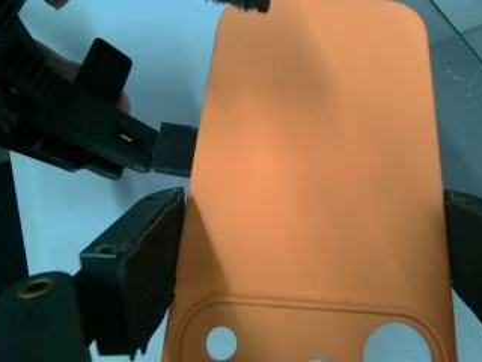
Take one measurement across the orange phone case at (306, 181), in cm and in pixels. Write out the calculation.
True span: about 6.4 cm
Endpoints: (190, 181), (440, 181)
Apparent span = 440 - 190 = 250 px
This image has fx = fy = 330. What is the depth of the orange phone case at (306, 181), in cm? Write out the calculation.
Distance from the camera = focal length * true span / apparent span = 330 * 6.4 / 250 = 8.4 cm
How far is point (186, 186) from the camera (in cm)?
20.9
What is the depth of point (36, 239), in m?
0.20
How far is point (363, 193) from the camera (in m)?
0.08
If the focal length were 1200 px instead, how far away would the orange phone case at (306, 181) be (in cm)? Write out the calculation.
Distance from the camera = focal length * true span / apparent span = 1200 * 6.4 / 250 = 30.7 cm
